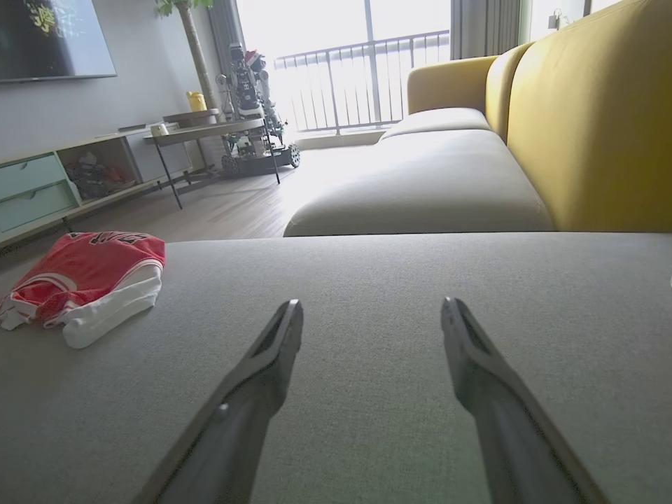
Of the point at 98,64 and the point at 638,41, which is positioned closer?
the point at 638,41

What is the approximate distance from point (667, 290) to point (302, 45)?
4443 mm

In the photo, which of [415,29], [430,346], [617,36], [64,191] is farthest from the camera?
[415,29]

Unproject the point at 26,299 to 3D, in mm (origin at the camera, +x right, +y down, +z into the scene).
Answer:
(-393, 61, 457)

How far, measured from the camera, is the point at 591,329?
0.255 meters

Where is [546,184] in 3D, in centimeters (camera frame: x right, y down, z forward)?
(45.4, -14.7, 71.8)

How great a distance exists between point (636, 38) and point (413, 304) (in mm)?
505

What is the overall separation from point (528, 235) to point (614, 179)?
217 millimetres

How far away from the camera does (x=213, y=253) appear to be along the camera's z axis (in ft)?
1.827

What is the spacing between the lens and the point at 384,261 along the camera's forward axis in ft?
1.376

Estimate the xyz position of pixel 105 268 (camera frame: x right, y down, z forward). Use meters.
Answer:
(-0.310, 0.023, 0.487)

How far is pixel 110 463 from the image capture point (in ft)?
0.798

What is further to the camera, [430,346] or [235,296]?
[235,296]

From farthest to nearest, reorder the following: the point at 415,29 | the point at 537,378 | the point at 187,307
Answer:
the point at 415,29
the point at 187,307
the point at 537,378

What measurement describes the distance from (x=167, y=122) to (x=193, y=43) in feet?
2.978

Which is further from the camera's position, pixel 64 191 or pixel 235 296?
pixel 64 191

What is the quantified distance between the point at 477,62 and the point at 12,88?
302.7cm

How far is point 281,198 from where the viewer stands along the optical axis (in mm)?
2367

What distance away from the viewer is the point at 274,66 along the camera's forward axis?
4184mm

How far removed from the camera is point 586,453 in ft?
0.576

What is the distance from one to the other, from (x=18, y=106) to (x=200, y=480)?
3073mm

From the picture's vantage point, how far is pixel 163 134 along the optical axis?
7.878ft

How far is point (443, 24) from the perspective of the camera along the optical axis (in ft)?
11.418
